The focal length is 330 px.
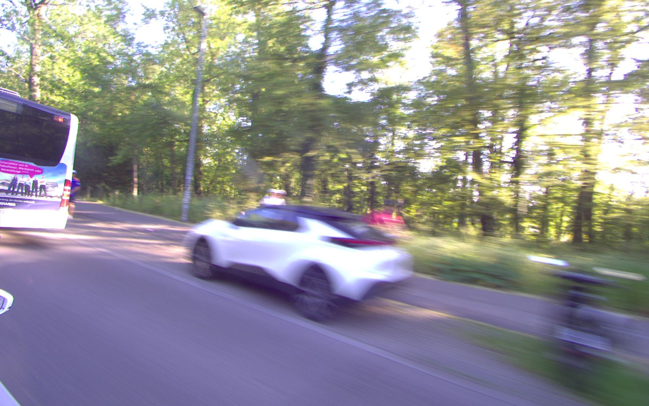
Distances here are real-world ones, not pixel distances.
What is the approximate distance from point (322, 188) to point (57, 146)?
19.1m

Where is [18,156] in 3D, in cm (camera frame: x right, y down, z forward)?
(-553, -96, 600)

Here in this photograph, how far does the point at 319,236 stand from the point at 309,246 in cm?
20

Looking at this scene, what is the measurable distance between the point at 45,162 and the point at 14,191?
710 mm

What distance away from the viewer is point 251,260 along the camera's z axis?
5.46 meters

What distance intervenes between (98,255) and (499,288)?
30.0 ft

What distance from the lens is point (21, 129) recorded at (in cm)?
601

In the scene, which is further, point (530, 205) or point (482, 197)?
point (530, 205)

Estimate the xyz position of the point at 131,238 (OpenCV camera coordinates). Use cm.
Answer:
(-577, 76, 993)

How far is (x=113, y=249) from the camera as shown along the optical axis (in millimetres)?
8128

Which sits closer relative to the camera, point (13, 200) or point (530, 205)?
point (13, 200)

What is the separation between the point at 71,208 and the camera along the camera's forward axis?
682 centimetres

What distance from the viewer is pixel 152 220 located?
47.9 ft

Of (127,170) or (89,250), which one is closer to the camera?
(89,250)

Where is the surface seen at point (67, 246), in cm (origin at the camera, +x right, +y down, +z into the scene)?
(-606, 78, 780)

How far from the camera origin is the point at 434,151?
45.2ft

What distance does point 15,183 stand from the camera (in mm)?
6021

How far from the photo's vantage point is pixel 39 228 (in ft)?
18.4

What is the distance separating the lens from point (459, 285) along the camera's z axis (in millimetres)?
7987

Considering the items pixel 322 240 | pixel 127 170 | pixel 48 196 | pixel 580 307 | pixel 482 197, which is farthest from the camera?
pixel 127 170

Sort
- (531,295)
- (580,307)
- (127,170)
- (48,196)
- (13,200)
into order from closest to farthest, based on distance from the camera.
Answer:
(580,307) < (13,200) < (48,196) < (531,295) < (127,170)

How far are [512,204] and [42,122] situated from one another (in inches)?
660

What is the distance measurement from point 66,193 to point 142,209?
10.5 meters
